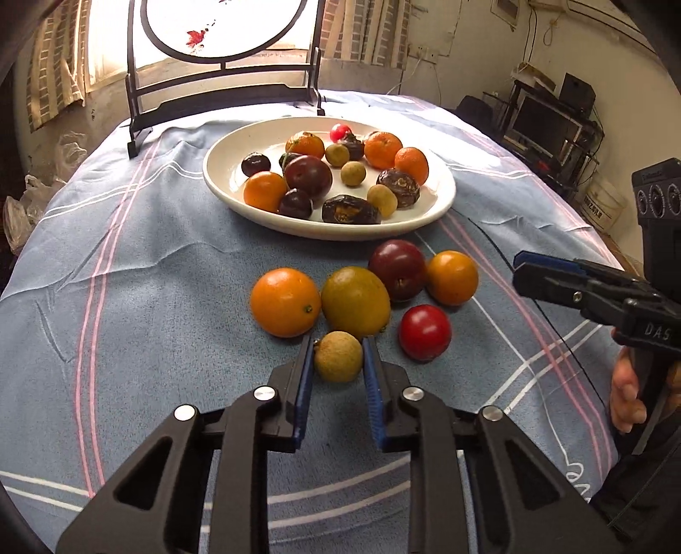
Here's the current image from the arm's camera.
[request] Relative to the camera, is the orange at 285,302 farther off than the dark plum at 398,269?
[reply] No.
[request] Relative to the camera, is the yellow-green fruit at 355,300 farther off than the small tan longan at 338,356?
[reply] Yes.
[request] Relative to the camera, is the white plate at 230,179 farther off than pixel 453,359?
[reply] Yes.
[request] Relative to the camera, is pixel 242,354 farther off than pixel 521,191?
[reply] No.
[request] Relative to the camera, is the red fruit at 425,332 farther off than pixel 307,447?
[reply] Yes.
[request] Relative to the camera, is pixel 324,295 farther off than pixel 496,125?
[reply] No.
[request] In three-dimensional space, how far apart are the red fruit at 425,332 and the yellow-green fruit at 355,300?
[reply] 42 mm.
